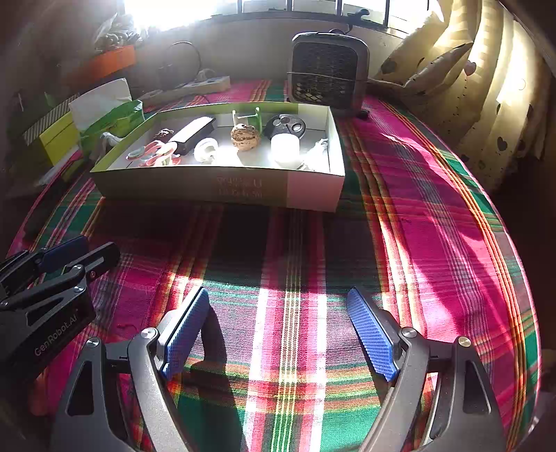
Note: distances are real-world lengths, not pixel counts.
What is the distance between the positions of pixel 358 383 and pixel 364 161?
0.200 metres

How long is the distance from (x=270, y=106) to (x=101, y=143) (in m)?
0.252

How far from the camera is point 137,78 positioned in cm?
46.3

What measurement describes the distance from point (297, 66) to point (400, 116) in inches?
8.94

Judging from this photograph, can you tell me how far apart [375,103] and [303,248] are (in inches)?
16.06

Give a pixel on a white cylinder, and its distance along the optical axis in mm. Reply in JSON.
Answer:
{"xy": [285, 148], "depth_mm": 187}

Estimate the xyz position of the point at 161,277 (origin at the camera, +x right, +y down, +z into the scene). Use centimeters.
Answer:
(-7.6, 2.9, 12.6)

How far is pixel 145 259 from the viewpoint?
0.134m

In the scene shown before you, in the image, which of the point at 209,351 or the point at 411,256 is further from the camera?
the point at 411,256

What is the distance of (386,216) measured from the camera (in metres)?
0.156

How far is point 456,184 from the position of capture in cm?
18.9

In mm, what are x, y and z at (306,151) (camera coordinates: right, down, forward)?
(31, -84, 208)

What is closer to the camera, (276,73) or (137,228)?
(137,228)

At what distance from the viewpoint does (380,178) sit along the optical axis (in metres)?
0.186

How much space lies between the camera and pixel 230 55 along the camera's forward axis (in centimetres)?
44.7

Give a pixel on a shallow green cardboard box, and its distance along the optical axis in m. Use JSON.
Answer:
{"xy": [222, 190], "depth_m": 0.151}

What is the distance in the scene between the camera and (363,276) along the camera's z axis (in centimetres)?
12.6

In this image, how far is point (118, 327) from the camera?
0.101 metres

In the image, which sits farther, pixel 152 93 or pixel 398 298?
pixel 152 93
